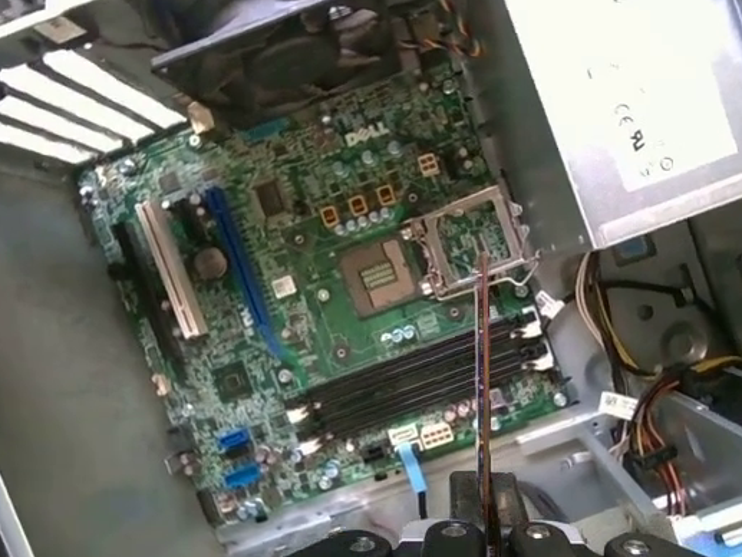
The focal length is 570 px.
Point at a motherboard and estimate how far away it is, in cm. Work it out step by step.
Position in the image: (292, 257)
Opposite edges: (143, 351), (524, 229)
Span in pixels = √((524 − 143)² + (351 − 229)²) = 400 px
Actual span ≈ 24.9 cm
Depth = focal length × actual span ÷ span in pixels = 570 × 24.9 ÷ 400 = 35.5 cm
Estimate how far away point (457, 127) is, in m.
0.344
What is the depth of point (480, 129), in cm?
35.0
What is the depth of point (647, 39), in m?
0.202
